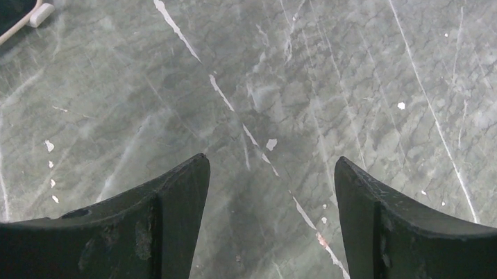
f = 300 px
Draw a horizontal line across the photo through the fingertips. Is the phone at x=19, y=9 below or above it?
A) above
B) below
A)
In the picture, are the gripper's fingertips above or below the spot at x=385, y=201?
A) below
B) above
B)
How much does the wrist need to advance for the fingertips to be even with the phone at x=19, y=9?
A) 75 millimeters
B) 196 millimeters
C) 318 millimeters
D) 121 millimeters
A)
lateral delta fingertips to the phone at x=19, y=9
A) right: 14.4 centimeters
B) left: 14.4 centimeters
B)
